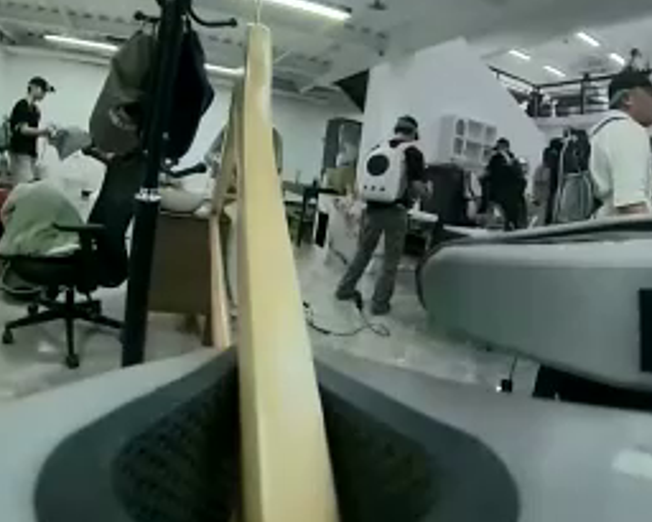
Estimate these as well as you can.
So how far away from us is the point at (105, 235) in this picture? 185.0 centimetres
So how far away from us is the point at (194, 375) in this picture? 8.8 centimetres
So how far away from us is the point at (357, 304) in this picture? 347.5 centimetres
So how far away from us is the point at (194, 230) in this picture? 200.6 centimetres
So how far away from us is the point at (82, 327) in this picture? 206.0 centimetres
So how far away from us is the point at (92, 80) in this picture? 428.4 centimetres
